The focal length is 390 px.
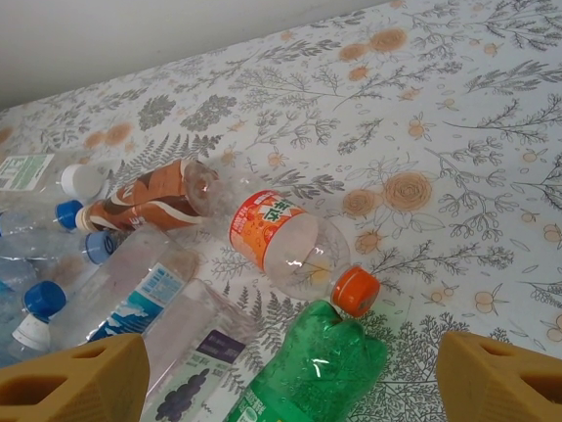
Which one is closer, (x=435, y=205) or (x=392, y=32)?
(x=435, y=205)

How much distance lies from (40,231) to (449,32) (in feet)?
1.574

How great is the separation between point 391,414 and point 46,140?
0.585 meters

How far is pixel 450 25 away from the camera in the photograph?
0.401 metres

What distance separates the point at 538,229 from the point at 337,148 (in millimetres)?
180

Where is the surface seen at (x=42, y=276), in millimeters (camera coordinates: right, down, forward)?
(-243, 67, 396)

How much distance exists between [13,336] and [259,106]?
1.072 feet

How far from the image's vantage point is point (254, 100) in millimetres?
452

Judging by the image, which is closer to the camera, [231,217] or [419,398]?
[419,398]

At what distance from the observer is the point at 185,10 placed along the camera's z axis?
1.801ft

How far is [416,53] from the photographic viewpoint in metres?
0.398

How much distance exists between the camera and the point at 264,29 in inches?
22.18

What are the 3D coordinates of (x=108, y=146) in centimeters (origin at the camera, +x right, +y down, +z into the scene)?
(-22.6, -8.5, 50.9)

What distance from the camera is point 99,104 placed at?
576mm

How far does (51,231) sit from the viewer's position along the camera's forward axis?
0.417 metres

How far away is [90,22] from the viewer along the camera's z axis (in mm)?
579

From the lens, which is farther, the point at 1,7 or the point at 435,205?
the point at 1,7

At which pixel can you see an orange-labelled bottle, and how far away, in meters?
(284, 237), 0.271 meters
